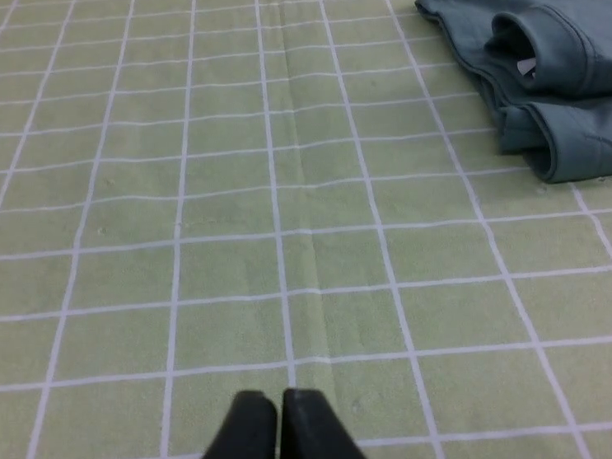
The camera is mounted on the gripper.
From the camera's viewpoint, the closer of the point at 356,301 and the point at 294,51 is the point at 356,301.
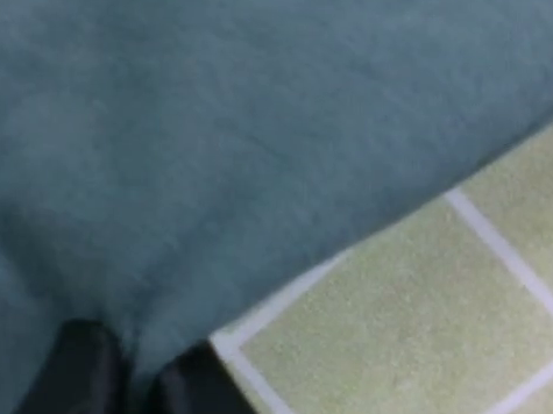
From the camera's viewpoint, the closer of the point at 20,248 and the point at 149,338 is the point at 149,338.
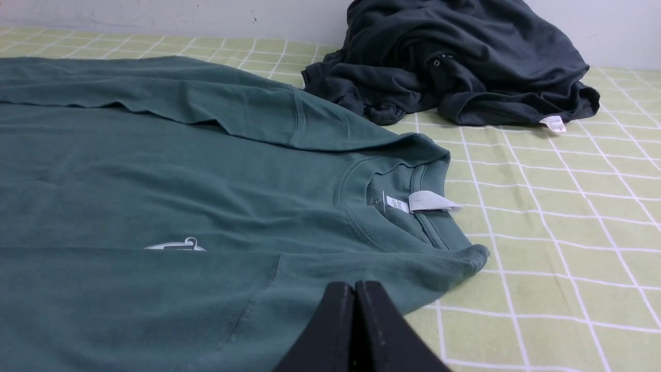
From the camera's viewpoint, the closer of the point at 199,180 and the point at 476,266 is the point at 476,266.
